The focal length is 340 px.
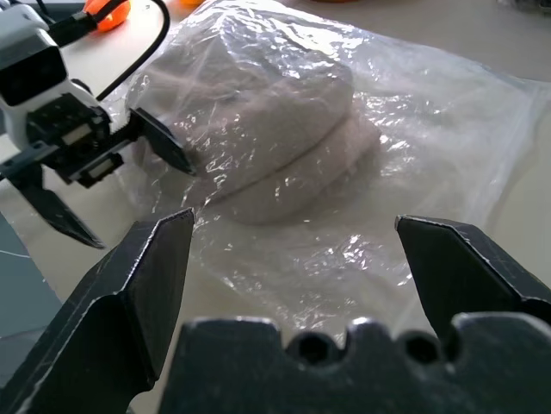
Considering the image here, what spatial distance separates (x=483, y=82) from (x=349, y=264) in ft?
0.550

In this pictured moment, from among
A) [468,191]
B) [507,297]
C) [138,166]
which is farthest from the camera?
[138,166]

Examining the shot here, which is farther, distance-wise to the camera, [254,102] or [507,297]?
[254,102]

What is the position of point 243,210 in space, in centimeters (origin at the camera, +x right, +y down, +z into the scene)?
(-1.7, 0.3, 20.8)

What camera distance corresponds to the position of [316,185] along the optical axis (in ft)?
0.675

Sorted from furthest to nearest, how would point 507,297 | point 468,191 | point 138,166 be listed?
point 138,166 > point 468,191 > point 507,297

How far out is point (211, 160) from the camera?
211 mm

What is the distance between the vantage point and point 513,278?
0.199 ft

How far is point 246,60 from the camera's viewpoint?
0.703 ft

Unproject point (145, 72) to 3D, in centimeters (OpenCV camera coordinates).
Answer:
(-9.2, -9.9, 24.7)

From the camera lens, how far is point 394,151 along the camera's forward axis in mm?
213

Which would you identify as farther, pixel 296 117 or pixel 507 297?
pixel 296 117

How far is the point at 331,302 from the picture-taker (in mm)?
164

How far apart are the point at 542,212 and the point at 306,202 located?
0.404 feet

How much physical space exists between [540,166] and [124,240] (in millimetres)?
217

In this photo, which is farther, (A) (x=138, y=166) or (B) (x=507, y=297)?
(A) (x=138, y=166)

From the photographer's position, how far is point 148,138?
0.746ft

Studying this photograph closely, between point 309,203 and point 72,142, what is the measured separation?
5.98 inches

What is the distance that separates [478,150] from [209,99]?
0.549ft

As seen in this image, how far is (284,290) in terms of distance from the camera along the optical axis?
0.575ft

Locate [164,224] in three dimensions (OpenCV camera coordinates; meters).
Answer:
(-0.024, 0.004, 0.078)

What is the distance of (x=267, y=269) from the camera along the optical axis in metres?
0.185

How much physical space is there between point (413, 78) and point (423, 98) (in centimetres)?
2.5
